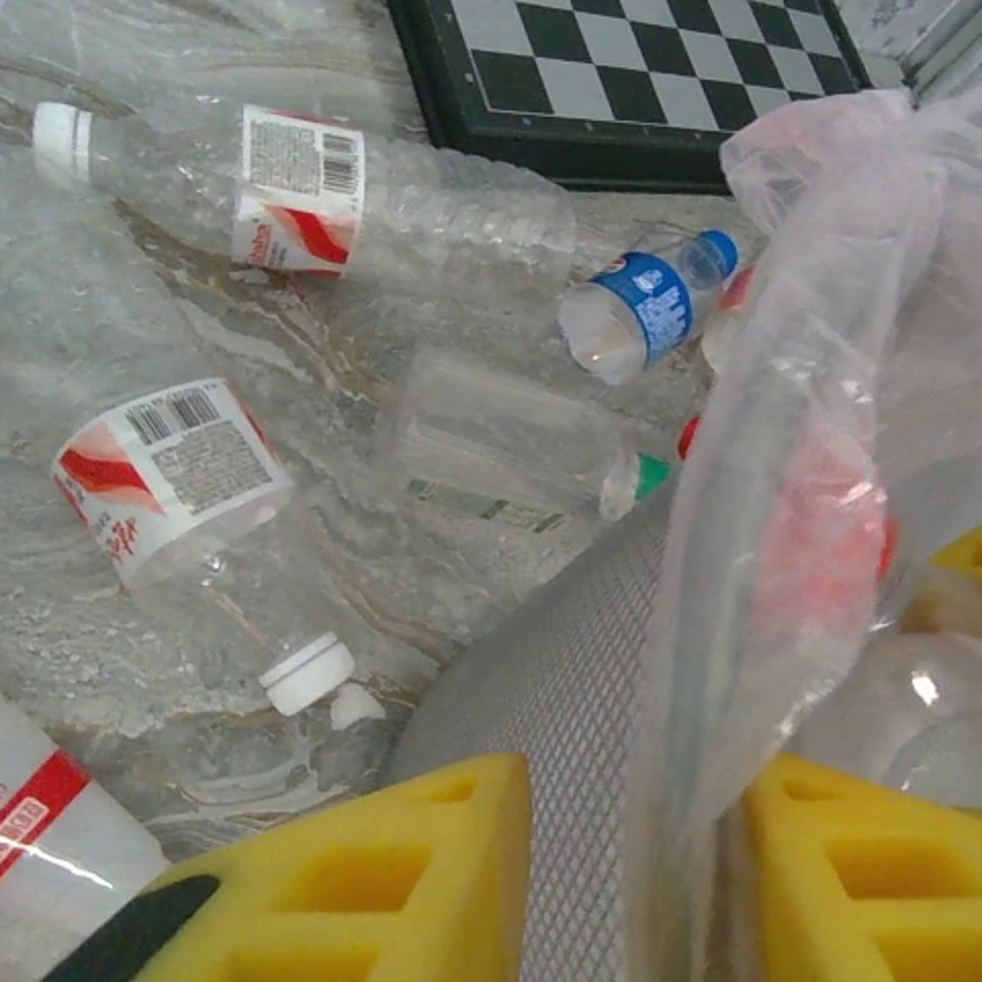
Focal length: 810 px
Input: If the blue-capped bottle at pixel (655, 295) swapped spots with whatever lies at the centre of the frame, would the blue-capped bottle at pixel (655, 295) head left or right?
Output: left
Input: Suppose the white-capped bottle at pixel (256, 185) stays put and the blue-capped bottle at pixel (655, 295) gets nudged away from it. Seen from the camera, does the blue-capped bottle at pixel (655, 295) slide left or right?
Output: right
Input: Would the white-capped bottle at pixel (256, 185) mostly fit inside a crop of the image's right half?
Output: no
